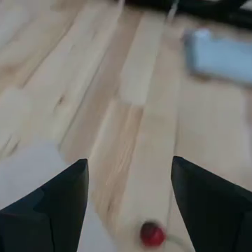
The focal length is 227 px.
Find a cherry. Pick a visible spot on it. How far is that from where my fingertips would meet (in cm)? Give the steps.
Where the fingertips would meet: pixel (129, 167), depth ≈ 11.0 cm
Cherry: pixel (151, 233), depth ≈ 18.4 cm
Ahead = object depth - fingertip depth = 18.4 - 11.0 = 7.4 cm
Right of the fingertips ≈ 2.5 cm
Down from the fingertips ≈ 6.7 cm
Distance = sqrt(ahead^2 + right^2 + down^2) = sqrt(7.4^2 + 2.5^2 + 6.7^2) = 10.3 cm
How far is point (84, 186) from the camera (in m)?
0.093
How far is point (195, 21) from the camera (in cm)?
47.0
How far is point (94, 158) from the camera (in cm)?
23.9
